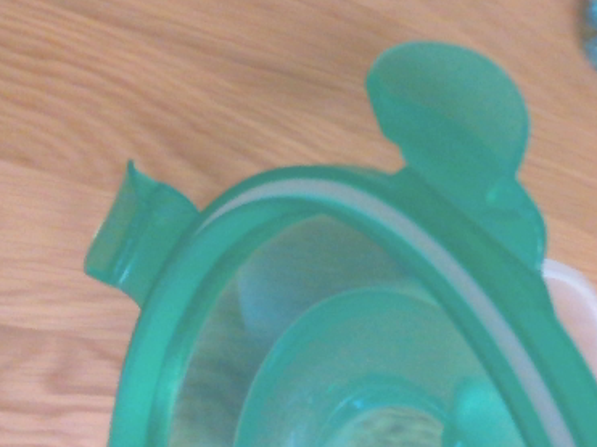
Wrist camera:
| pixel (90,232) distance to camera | 35.3 centimeters. |
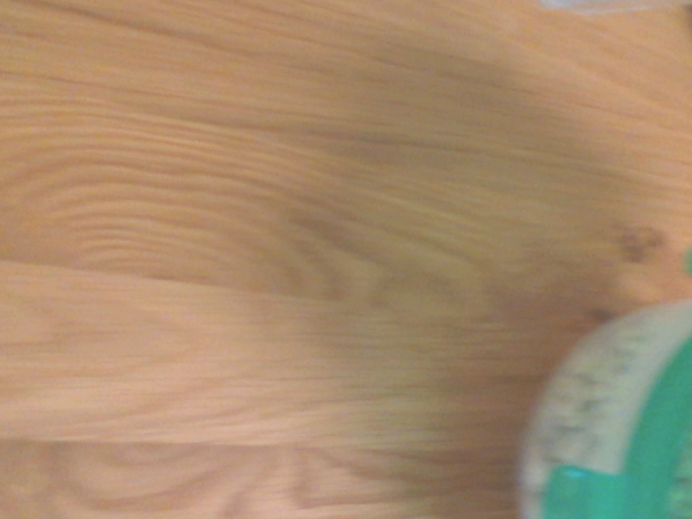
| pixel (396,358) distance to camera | 36.2 centimeters. |
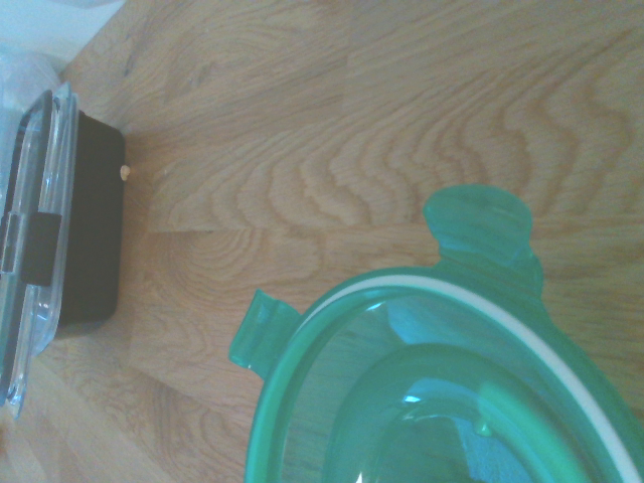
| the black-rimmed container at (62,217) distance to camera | 45.8 centimeters. |
